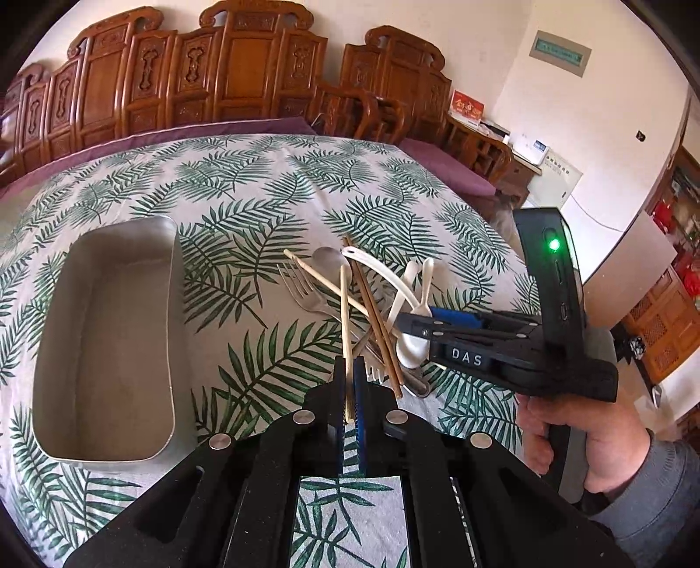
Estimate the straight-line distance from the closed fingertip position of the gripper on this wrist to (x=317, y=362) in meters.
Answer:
0.089

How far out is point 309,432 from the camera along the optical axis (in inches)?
3.01

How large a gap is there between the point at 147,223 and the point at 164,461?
20.6 cm

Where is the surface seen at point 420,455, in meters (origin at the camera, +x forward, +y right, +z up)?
(0.062, 0.019, -0.043)

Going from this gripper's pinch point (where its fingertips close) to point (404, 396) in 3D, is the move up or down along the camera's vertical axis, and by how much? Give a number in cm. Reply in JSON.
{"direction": "down", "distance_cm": 4.8}

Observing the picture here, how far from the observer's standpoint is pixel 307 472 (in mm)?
66

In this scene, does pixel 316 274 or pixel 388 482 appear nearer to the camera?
pixel 388 482

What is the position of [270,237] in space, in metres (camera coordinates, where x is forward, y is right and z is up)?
(0.294, -0.091, 0.069)

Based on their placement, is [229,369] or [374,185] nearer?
[229,369]

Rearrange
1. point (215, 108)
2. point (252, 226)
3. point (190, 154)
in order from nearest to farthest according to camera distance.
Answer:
point (252, 226) → point (190, 154) → point (215, 108)

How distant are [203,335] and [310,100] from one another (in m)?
1.251

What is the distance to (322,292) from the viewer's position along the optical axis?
0.262 metres

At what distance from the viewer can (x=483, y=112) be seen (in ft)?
4.594

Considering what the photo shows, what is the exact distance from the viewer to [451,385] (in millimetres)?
230

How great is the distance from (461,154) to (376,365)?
4.824 ft

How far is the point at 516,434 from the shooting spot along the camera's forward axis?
8.08 inches

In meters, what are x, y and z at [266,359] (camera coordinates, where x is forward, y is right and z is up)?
(0.203, -0.066, -0.049)

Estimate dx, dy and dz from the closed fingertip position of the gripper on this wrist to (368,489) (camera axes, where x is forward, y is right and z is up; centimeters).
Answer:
(2.4, 1.4, -10.1)

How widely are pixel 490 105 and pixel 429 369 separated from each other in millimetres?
2088

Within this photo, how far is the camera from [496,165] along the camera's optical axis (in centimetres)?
111.0

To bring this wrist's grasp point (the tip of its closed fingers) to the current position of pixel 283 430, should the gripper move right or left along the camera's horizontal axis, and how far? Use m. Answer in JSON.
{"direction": "left", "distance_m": 0.020}

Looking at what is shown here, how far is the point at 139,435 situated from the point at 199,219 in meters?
0.253

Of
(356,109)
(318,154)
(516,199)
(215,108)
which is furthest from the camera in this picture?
(516,199)

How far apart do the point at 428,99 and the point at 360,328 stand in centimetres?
158.4

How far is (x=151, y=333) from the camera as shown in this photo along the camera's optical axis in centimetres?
18.2

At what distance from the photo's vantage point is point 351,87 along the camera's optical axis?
3.398ft

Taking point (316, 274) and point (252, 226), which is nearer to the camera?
point (316, 274)
